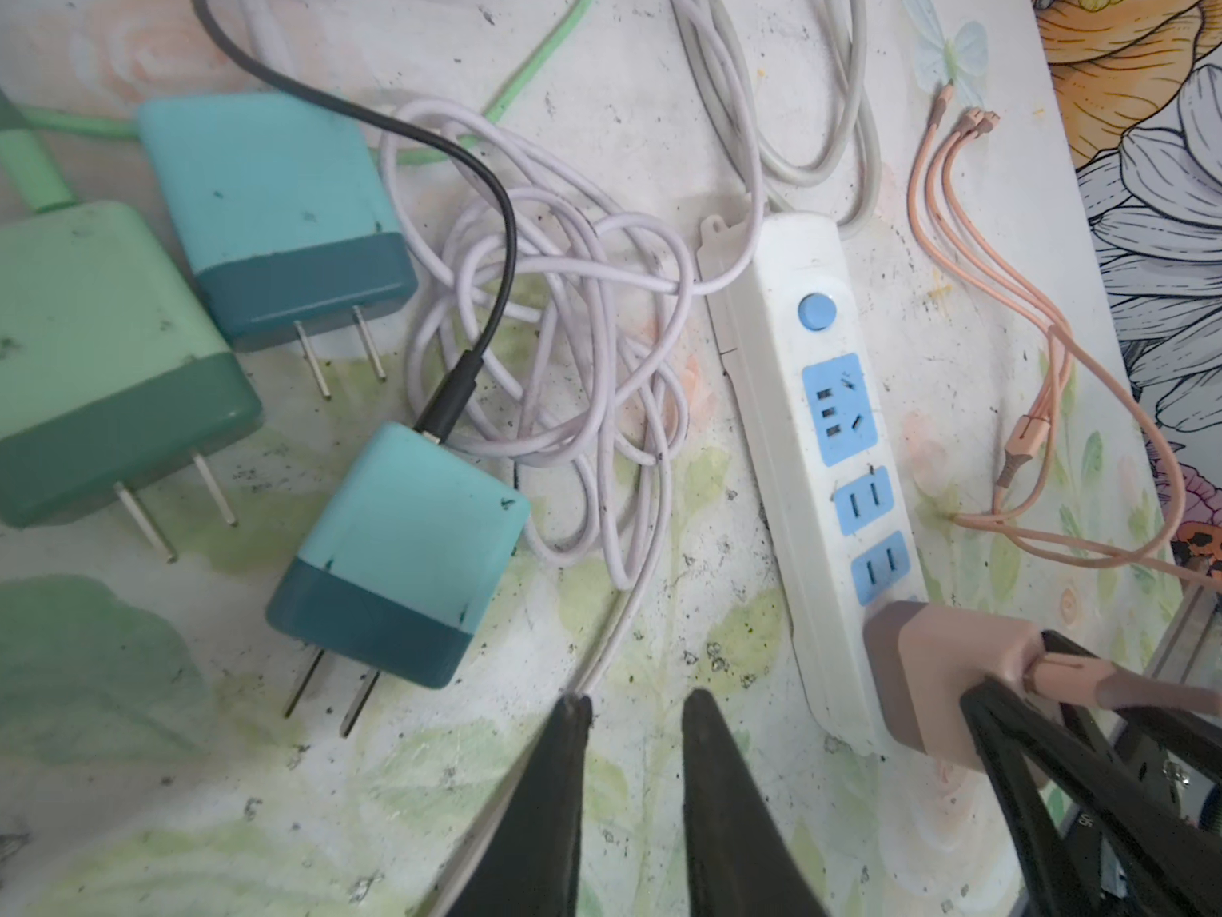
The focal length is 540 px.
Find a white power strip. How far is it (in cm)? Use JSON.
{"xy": [786, 315], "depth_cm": 18.8}
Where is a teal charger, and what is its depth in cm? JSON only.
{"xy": [387, 588], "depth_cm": 11.4}
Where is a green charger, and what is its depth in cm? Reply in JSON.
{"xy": [61, 359], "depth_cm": 9.3}
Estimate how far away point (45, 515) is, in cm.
9.2
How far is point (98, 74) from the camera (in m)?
0.121
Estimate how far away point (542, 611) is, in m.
0.159
